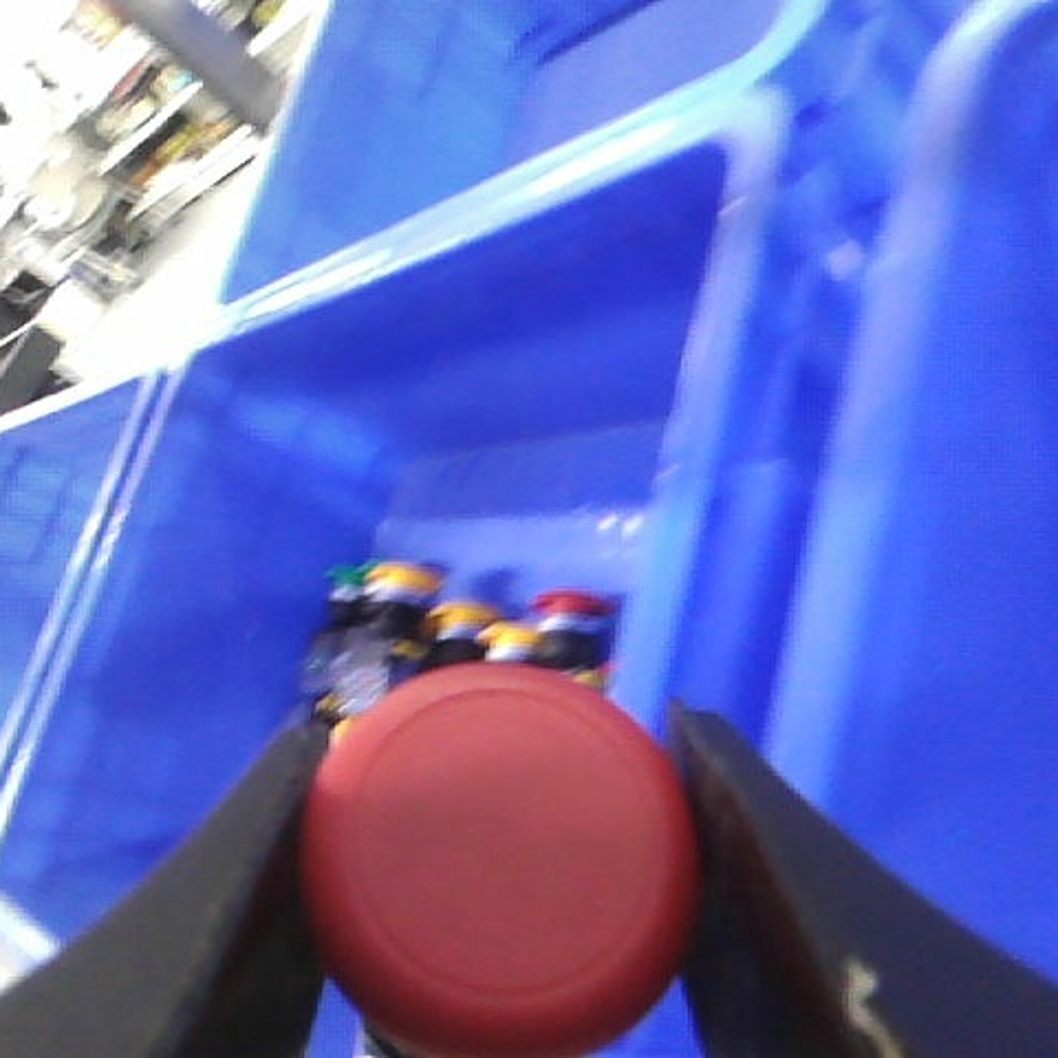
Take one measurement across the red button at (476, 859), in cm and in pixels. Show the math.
Actual span ≈ 3.6 cm
Edges: (300, 859), (697, 859)
Span in the image = 697 - 300 = 397 px
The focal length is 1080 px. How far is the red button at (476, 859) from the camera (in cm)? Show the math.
Depth = focal length * actual span / span in the image = 1080 * 3.6 / 397 = 9.8 cm
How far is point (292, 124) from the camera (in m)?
0.684
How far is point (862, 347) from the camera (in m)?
0.253
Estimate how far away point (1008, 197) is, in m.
0.267
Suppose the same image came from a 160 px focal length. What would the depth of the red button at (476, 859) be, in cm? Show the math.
Depth = focal length * actual span / span in the image = 160 * 3.6 / 397 = 1.5 cm
